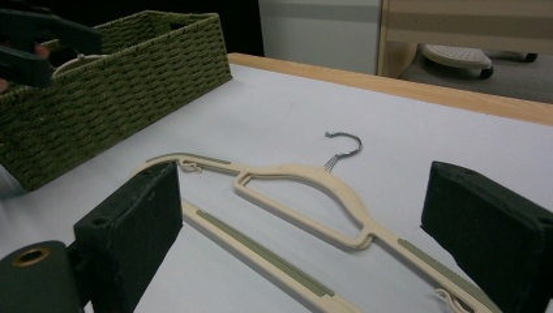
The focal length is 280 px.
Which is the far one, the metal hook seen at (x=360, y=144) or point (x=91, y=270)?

The metal hook seen at (x=360, y=144) is more distant.

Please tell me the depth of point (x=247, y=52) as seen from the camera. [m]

1.575 meters from the camera.

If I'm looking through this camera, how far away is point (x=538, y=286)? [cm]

About 6.1 centimeters.

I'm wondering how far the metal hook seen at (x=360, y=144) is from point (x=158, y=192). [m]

Close to 0.305 meters.

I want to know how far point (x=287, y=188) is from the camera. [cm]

Maybe 31.1 centimeters.

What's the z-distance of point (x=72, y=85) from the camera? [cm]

Point (x=72, y=85) sits about 36.8 centimeters away.

